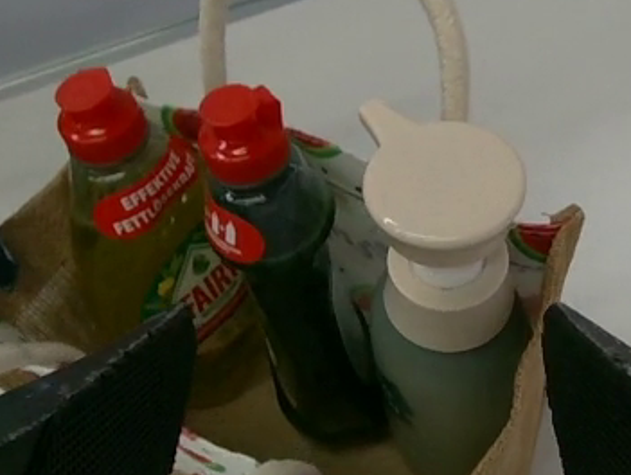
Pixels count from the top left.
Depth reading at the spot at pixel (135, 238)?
about 284 mm
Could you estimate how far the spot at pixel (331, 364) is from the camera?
about 305 mm
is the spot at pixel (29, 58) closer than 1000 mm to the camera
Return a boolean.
true
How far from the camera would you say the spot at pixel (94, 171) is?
about 266 mm
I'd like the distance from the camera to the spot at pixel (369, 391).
about 335 mm
